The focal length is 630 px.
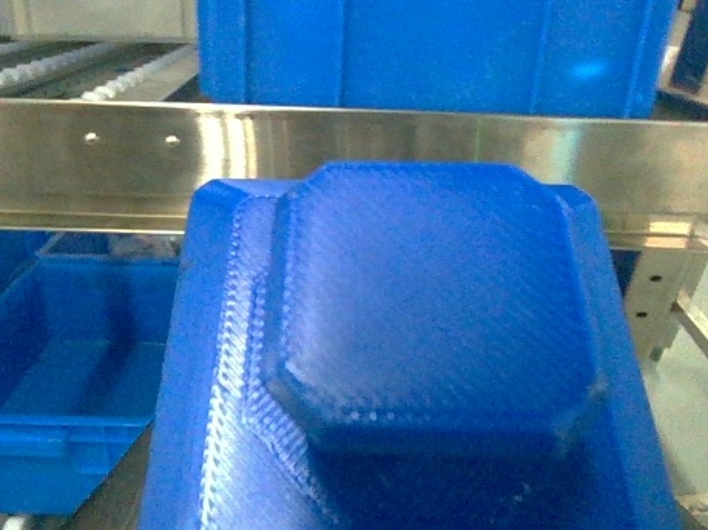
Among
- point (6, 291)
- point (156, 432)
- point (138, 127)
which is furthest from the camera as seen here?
point (6, 291)

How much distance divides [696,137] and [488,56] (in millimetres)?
156

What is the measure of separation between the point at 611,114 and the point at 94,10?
886 millimetres

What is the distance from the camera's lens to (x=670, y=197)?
46.4cm

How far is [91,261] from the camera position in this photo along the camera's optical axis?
105.3cm

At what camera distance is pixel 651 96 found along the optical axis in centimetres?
44.7

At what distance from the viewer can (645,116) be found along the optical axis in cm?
45.4

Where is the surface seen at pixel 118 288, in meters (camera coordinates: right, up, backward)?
(-0.414, -0.042, -1.071)

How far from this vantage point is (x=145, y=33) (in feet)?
3.347

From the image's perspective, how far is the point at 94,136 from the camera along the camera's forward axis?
1.390ft

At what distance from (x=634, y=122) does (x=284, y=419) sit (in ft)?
1.419

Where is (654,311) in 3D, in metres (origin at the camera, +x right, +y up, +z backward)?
(0.357, -0.055, -0.767)

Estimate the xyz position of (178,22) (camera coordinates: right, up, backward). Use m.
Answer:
(-0.296, 0.409, -1.014)

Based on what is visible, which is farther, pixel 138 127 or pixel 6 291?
pixel 6 291

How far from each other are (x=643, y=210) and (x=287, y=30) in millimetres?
288

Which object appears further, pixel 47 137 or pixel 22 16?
pixel 22 16

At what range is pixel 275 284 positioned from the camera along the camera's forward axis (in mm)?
64

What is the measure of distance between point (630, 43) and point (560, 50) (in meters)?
0.047

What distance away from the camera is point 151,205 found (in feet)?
1.464

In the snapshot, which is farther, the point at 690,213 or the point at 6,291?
the point at 6,291

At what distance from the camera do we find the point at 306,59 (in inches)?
16.58

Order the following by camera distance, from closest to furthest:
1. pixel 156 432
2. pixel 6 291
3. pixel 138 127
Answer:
pixel 156 432
pixel 138 127
pixel 6 291

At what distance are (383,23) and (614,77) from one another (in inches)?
6.51
